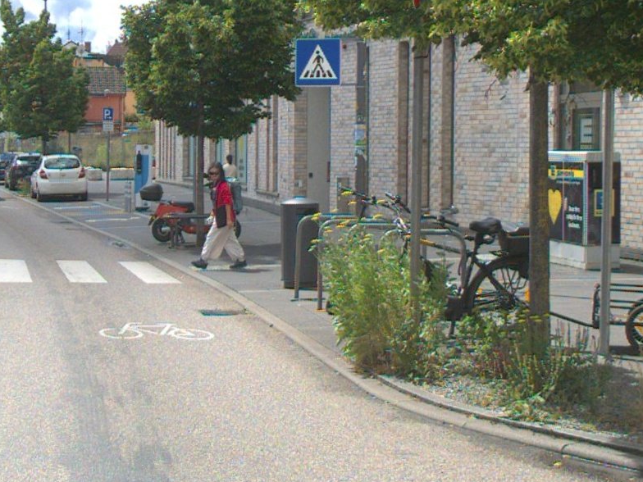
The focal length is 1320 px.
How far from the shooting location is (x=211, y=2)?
23.7m

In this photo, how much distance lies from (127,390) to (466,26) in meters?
3.25

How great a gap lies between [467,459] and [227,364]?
350 cm

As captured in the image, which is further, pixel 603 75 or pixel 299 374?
pixel 299 374

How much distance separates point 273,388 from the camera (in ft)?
30.7

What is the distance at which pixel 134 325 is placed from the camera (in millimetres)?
12694

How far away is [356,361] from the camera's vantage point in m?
10.4

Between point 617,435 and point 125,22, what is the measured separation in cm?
1756

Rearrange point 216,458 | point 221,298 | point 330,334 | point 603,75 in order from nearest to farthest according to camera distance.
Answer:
point 216,458 < point 603,75 < point 330,334 < point 221,298

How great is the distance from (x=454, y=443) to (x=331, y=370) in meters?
2.56

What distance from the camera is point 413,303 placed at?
979 cm

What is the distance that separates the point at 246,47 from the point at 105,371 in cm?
1585

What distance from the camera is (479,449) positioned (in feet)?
24.9

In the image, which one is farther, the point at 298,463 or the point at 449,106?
the point at 449,106

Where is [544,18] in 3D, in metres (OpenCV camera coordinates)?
(1.30, -1.25, 7.88)

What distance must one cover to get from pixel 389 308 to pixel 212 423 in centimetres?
232

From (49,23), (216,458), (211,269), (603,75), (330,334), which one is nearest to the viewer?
(216,458)

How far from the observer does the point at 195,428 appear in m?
7.89

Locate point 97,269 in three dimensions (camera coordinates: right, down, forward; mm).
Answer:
(-3281, 403, 19236)

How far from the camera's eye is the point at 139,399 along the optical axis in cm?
870

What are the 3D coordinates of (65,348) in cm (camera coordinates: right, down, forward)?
(-213, 86, 1090)

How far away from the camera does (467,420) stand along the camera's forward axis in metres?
8.29

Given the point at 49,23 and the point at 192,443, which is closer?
the point at 192,443
